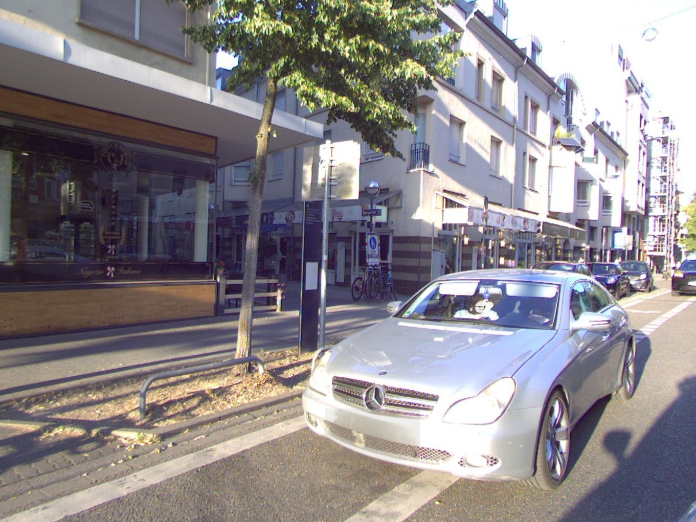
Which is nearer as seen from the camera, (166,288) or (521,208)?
(166,288)

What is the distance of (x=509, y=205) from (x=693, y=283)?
834cm

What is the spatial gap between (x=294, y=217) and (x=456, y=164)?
270 inches

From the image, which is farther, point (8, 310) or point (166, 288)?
point (166, 288)

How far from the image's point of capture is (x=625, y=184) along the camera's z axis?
153 ft

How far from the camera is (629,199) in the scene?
47.7 meters

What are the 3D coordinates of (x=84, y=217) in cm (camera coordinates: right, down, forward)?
(-935, -149, 1719)

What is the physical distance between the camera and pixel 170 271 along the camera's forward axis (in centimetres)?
935

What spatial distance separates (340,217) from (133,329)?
37.4 feet

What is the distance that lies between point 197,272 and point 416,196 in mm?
9766

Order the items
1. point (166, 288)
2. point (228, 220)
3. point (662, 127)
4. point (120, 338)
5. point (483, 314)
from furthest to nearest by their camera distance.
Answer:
point (662, 127), point (228, 220), point (166, 288), point (120, 338), point (483, 314)

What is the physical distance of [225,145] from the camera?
1147 cm

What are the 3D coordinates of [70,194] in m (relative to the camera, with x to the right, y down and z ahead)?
(-9.69, -2.25, 16.86)

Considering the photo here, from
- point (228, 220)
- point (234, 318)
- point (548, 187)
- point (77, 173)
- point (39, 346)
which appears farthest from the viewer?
point (548, 187)

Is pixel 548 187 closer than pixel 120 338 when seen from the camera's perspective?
No

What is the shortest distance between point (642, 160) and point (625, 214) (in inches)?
196

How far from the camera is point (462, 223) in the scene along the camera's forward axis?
2059cm

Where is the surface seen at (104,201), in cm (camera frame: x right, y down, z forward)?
(-751, -176, 1497)

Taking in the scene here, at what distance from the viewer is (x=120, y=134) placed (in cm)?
848

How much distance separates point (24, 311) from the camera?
736 cm

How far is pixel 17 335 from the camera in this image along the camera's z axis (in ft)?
23.7

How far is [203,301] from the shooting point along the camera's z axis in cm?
1010

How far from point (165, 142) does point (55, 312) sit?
3.55 metres
